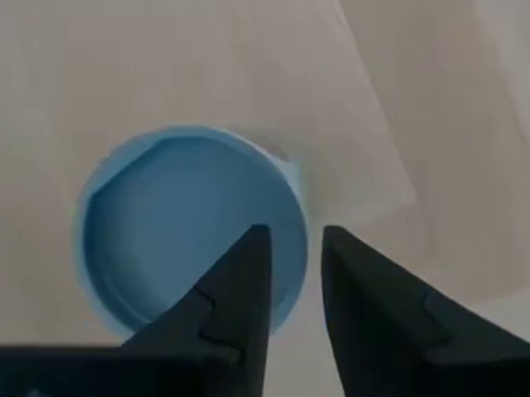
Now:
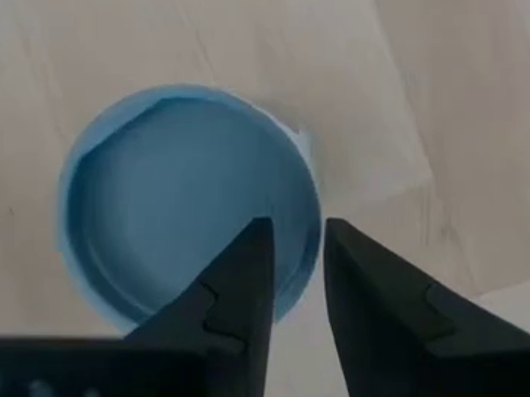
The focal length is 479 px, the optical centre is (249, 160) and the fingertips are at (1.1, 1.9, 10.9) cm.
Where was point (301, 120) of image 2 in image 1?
[290, 148]
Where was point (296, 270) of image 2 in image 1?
[291, 284]
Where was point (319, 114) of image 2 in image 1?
[307, 140]
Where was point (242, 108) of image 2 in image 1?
[236, 145]
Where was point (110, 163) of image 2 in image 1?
[120, 198]
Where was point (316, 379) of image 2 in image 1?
[313, 389]
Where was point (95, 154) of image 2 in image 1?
[106, 191]
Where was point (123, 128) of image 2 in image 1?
[130, 166]
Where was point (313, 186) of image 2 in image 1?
[301, 212]
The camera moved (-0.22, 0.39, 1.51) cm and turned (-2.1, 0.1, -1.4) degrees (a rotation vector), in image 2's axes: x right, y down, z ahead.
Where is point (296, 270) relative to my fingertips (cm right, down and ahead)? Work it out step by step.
Same point in image 1: (291, 284)
Lens distortion: small
Corrected for the turn = (291, 284) rotated by (2.1, -0.1, 1.4) degrees = (287, 266)
Parallax in x = 287 - 296 = -9 px, too small to triangulate
Estimated depth ≈ 11.9 cm
Right of the camera = (x - centre x) × depth / focal length = (296 - 249) × 11.9 / 479 = 1.2 cm
Down from the camera = (y - centre y) × depth / focal length = (270 - 160) × 11.9 / 479 = 2.7 cm
Offset = (right, down, depth) - fingertips = (1.2, 2.7, 11.9) - (1.1, 1.9, 10.9) = (0.1, 0.8, 1.0) cm
Between the fingers? maybe
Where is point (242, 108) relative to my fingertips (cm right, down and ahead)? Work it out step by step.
Same point in image 1: (236, 145)
Lens distortion: small
Corrected for the turn = (236, 145) rotated by (2.1, -0.1, 1.4) degrees = (236, 127)
Parallax in y = 127 - 108 = 19 px
Pixels from centre = 127 - 160 = -33 px
Depth = (focal length × move down - pixels from centre × move ahead) / parallax = (479 × 0.39 - (-33) × 1.51) / 19 = (186.81 - (-49.83)) / 19 = 236.64 / 19 = 12.5 cm
Right of the camera = (x - centre x) × depth / focal length = (242 - 249) × 12.5 / 479 = -0.2 cm
Down from the camera = (y - centre y) × depth / focal length = (108 - 160) × 12.5 / 479 = -1.4 cm
Offset = (right, down, depth) - fingertips = (-0.2, -1.4, 12.5) - (1.1, 1.9, 10.9) = (-1.3, -3.3, 1.6) cm
Between the fingers? no
